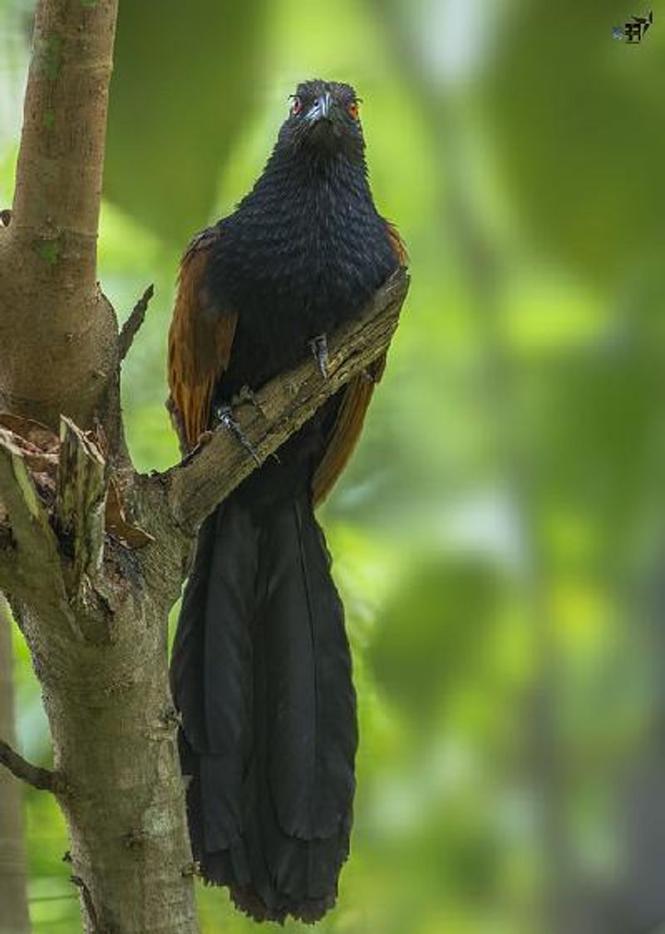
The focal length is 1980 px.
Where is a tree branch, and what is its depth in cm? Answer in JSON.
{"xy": [279, 411], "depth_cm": 98.2}
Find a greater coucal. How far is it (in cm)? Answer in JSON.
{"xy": [266, 525], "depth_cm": 115.6}
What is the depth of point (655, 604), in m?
1.035
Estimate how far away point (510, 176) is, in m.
1.086
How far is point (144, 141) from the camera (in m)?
1.086
